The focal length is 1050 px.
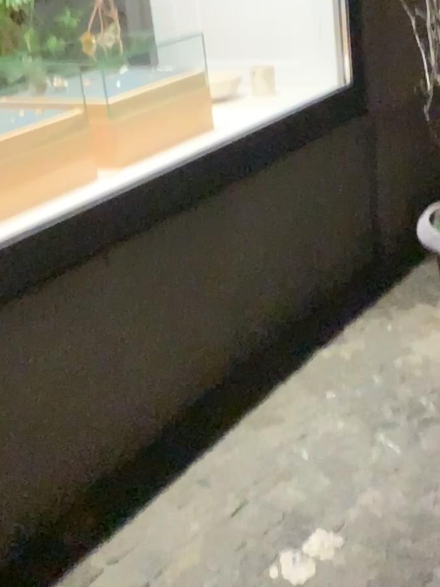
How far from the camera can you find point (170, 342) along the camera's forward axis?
2755 millimetres

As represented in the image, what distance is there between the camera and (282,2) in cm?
355

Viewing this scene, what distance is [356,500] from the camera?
2.39m

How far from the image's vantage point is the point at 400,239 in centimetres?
383

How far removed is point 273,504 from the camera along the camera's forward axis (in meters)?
2.38

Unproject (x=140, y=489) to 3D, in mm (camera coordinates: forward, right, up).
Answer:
(2552, -189, -470)

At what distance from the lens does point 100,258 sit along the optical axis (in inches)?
96.7

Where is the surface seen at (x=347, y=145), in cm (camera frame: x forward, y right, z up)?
(351, 43, 50)

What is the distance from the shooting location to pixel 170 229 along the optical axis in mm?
2692

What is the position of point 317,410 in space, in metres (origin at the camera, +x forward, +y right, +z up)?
(2.80, 0.26, -0.31)

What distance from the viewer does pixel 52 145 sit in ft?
8.62

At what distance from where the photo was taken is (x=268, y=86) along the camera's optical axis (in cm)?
360
